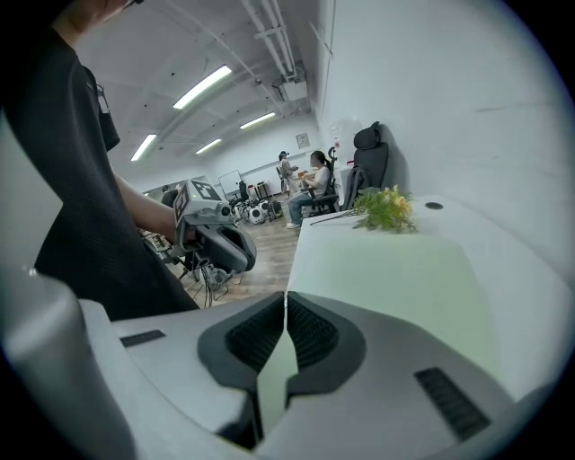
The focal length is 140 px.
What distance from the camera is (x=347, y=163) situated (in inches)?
48.96

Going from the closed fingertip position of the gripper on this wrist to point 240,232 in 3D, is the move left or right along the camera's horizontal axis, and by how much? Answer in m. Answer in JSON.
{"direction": "left", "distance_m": 0.083}

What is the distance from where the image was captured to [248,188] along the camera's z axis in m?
5.596

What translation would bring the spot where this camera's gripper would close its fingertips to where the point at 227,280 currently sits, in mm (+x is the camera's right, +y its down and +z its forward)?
(-752, 637, 1443)

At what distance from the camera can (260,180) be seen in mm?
5502

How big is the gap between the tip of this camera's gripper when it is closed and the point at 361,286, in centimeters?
17.5

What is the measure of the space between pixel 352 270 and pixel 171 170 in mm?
6248

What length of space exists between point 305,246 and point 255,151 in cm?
581.3

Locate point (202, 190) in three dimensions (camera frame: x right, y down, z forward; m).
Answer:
(-0.157, -0.066, 0.220)

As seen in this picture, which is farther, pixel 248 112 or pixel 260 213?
pixel 248 112

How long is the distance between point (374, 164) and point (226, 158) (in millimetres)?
6017

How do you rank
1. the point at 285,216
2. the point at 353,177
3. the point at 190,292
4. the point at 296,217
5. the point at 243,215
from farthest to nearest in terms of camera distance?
1. the point at 243,215
2. the point at 285,216
3. the point at 296,217
4. the point at 190,292
5. the point at 353,177

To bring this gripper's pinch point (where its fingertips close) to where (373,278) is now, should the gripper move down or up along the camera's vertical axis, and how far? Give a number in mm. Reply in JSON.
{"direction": "down", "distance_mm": 42}

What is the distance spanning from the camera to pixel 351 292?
0.202 m

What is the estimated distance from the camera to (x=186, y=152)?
14.559 feet

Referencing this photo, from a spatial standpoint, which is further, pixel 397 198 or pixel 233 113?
pixel 233 113

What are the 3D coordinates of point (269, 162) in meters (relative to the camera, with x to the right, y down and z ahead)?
(-0.782, -2.608, 5.206)

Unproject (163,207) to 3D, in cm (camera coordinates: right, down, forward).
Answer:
(-25.9, -3.9, 22.3)

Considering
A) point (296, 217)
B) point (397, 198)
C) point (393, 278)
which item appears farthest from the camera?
point (296, 217)

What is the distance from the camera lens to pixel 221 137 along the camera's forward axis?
4676mm

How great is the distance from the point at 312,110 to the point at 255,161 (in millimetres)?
3010

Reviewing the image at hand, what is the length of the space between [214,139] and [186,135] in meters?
1.060

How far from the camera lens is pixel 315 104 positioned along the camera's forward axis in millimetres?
3093

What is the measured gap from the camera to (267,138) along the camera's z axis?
4873 mm

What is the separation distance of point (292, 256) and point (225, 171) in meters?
5.415

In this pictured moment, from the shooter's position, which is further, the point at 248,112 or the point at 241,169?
the point at 241,169

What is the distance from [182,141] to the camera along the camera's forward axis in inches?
144.78
